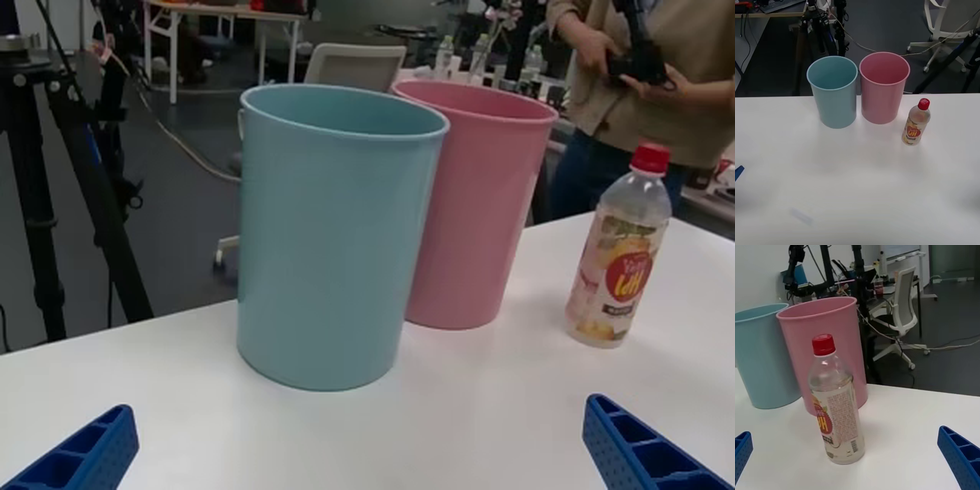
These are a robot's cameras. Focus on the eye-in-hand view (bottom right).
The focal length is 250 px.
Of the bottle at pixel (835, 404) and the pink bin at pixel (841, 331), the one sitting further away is the pink bin.
